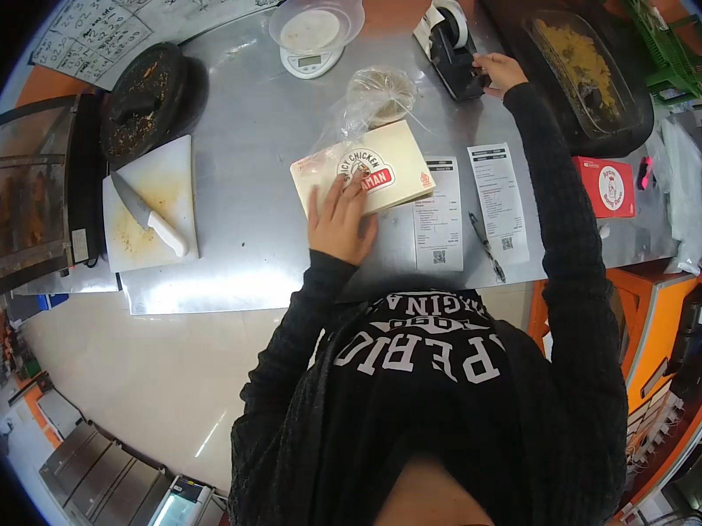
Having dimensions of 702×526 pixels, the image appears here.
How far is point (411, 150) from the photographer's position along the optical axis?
340 mm

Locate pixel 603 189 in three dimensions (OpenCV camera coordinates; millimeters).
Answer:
(445, -139, 307)

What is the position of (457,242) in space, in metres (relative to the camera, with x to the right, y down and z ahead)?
(0.173, -0.035, 0.419)

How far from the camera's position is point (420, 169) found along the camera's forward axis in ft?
1.121

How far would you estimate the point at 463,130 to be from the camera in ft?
1.453

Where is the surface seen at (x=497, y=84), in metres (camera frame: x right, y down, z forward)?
(0.181, -0.234, 0.253)

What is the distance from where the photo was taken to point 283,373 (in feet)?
1.043

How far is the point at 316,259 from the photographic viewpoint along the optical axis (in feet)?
1.204

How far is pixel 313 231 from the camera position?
1.141ft

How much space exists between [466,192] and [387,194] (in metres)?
0.153

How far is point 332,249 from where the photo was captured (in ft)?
1.115

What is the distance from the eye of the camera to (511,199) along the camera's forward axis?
391 millimetres

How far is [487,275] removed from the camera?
0.425 metres

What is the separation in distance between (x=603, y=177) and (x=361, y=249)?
18.05 inches

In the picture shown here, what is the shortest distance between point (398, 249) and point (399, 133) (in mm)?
184
